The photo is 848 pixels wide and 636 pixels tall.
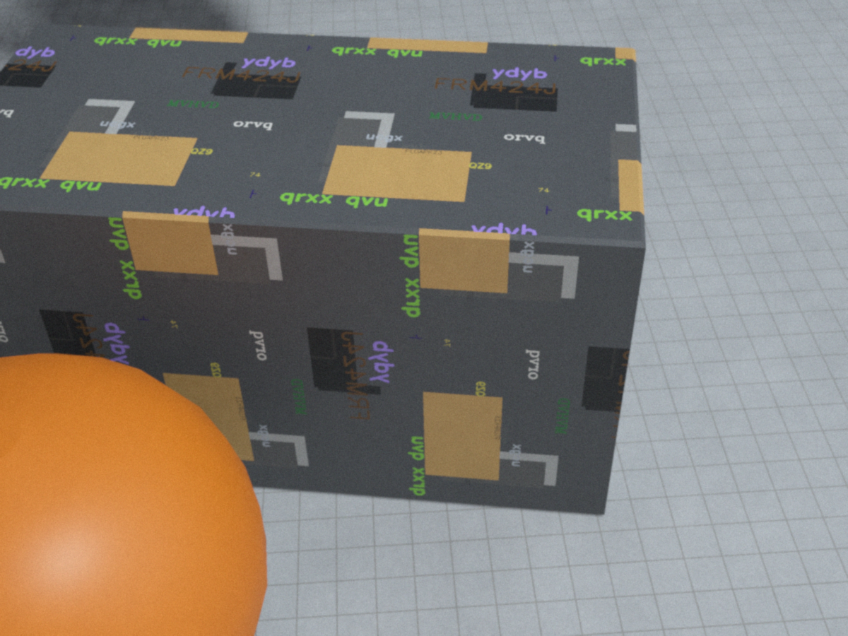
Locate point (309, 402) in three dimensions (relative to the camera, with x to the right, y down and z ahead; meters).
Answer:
(-0.023, 0.017, 0.221)

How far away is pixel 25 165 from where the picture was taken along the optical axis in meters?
0.204

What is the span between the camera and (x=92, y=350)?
0.713ft

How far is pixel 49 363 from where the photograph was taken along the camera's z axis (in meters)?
0.180

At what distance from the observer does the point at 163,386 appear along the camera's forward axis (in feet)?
0.613

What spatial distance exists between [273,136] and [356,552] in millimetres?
88

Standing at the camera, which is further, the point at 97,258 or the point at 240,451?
the point at 240,451

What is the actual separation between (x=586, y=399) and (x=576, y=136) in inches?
2.00

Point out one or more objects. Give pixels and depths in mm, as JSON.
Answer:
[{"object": "box", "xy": [338, 247], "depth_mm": 192}]

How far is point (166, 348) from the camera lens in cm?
21.5

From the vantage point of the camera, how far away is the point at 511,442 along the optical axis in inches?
8.73

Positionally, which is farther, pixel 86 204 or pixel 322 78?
pixel 322 78

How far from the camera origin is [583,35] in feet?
1.281

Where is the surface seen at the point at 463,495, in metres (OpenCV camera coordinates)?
(0.009, 0.038, 0.235)

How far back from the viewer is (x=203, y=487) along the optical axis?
171 mm

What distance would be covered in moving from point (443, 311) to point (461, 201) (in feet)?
0.068

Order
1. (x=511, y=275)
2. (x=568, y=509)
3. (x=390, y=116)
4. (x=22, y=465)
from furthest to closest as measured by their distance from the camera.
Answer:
(x=568, y=509) → (x=390, y=116) → (x=511, y=275) → (x=22, y=465)

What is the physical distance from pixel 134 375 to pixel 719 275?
16.9 centimetres
